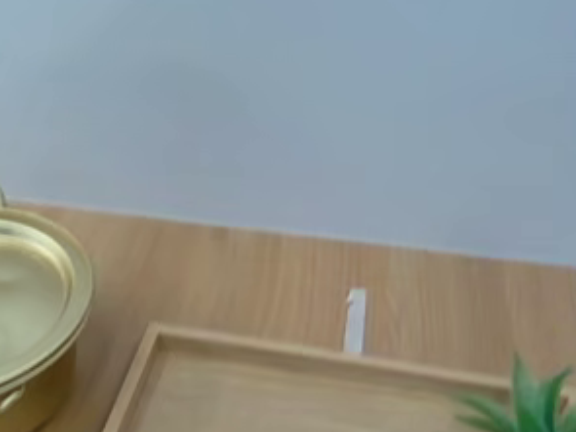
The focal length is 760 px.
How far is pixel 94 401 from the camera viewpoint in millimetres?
454

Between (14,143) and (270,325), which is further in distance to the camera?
(14,143)

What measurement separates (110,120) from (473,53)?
26.0cm

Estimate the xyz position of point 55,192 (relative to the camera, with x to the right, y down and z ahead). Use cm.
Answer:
(-19.4, -2.0, 62.0)

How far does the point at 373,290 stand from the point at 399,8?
193 mm

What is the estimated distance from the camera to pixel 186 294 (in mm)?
543

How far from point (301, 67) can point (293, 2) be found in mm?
45

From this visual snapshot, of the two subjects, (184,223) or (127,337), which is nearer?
(127,337)

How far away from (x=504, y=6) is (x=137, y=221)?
31.0cm

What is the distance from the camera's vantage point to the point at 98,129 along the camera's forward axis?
1.897 feet

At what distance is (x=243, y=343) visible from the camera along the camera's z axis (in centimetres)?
47.2

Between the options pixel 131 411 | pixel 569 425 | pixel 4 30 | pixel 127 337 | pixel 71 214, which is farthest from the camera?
pixel 71 214

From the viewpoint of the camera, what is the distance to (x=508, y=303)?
0.55 m

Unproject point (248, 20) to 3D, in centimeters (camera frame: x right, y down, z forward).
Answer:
(-2.7, -12.9, 51.4)

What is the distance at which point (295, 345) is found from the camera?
18.63 inches

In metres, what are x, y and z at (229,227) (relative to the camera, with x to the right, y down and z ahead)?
(-0.048, 0.010, 0.615)

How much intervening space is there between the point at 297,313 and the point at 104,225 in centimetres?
18.2

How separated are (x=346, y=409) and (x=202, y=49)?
0.26 meters

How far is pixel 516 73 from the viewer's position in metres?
0.52

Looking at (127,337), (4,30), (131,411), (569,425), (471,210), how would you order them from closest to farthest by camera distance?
(569,425) < (131,411) < (127,337) < (4,30) < (471,210)

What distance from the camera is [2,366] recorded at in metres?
0.38

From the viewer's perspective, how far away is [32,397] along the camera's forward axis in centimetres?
40.3
